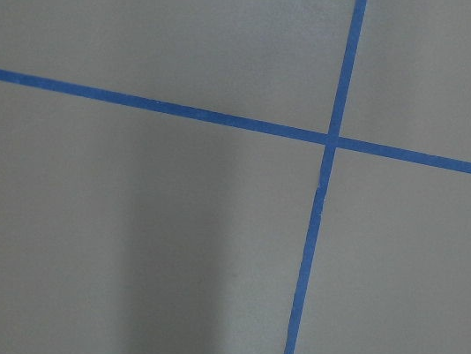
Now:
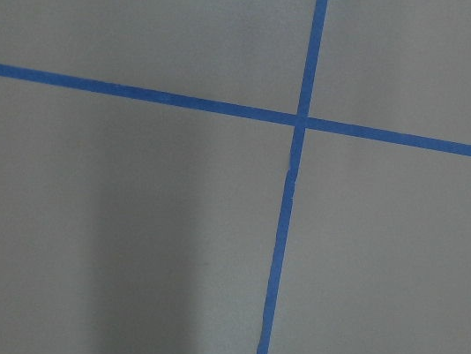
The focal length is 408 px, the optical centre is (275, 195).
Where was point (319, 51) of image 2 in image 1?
[351, 73]
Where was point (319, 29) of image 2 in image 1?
[352, 52]
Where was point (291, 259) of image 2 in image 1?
[317, 273]
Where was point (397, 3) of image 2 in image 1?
[428, 29]
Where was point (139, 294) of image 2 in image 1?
[171, 301]
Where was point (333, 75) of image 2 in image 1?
[364, 97]
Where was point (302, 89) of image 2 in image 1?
[334, 110]
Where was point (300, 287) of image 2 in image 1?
[325, 300]
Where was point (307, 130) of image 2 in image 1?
[337, 149]
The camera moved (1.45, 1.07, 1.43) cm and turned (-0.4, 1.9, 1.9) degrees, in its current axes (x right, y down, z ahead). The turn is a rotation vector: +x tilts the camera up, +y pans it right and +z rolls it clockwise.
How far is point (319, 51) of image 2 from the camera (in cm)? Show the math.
Match in image 1: (351, 73)
Lens distortion: small
With the camera's turn undone = (351, 73) rotated by (0.4, -1.9, -1.9) degrees = (333, 68)
Parallax in y = 68 - 51 = 17 px
Pixels from centre = 68 - 195 = -127 px
Depth = (focal length × move down - pixels from centre × move ahead) / parallax = (408 × 1.07 - (-127) × 1.43) / 17 = (436.56 - (-181.61)) / 17 = 618.17 / 17 = 36.4 cm
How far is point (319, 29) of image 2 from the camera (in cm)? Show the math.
Match in image 1: (352, 52)
Lens distortion: small
With the camera's turn undone = (352, 52) rotated by (0.4, -1.9, -1.9) degrees = (333, 47)
Parallax in y = 47 - 29 = 18 px
Pixels from centre = 47 - 195 = -148 px
Depth = (focal length × move down - pixels from centre × move ahead) / parallax = (408 × 1.07 - (-148) × 1.43) / 18 = (436.56 - (-211.64)) / 18 = 648.2 / 18 = 36.0 cm
